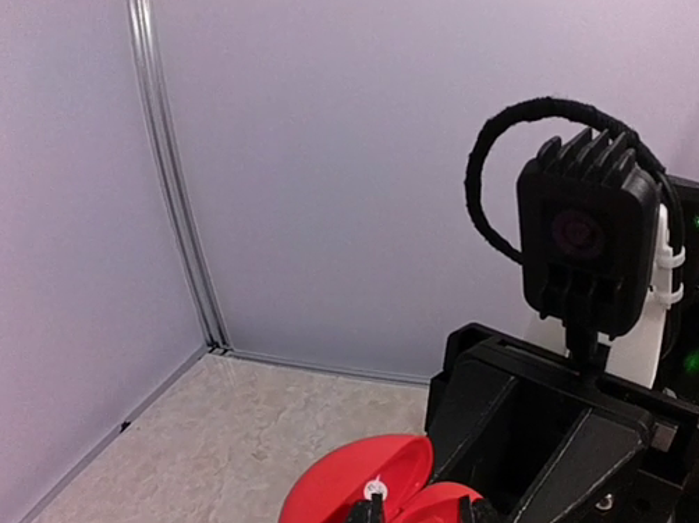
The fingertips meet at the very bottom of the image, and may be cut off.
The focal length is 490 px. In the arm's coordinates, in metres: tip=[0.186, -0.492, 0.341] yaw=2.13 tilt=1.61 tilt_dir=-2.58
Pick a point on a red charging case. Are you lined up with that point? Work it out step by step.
Red charging case: at (391, 465)
Going straight down, the gripper lands at: (419, 517)
Offset right in the image ≈ -0.005 m
Offset up in the image ≈ 0.010 m
Image right, in the arm's axes = (cos(yaw), sin(yaw)) = (cos(2.13), sin(2.13)) = (-0.531, 0.848)
Image up, in the arm's axes = (-sin(yaw), cos(yaw)) = (-0.848, -0.531)
Move = offset right × image right + offset up × image up = -0.005 × (-0.531, 0.848) + 0.010 × (-0.848, -0.531) = (-0.006, -0.010) m
Goal = tip + move = (0.186, -0.492) + (-0.006, -0.010) = (0.180, -0.502) m
Length of the move = √((-0.006)² + (-0.010)²) = 0.012 m
Lined up (within 0.02 m)? 0.012 < 0.02, so yes
